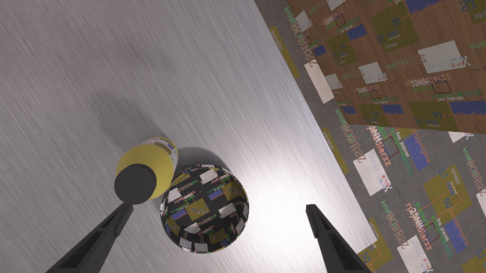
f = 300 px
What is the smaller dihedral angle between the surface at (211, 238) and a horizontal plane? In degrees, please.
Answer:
82
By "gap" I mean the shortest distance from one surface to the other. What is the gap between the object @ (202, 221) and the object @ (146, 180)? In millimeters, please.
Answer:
6
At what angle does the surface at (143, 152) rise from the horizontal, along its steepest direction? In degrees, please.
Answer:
68
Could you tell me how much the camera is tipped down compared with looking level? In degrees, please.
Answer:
79
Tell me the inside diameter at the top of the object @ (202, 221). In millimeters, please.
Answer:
101
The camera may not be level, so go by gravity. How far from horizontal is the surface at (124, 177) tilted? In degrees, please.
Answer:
0
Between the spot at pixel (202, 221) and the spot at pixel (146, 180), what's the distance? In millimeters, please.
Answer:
183
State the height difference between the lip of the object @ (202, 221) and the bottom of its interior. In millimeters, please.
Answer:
43
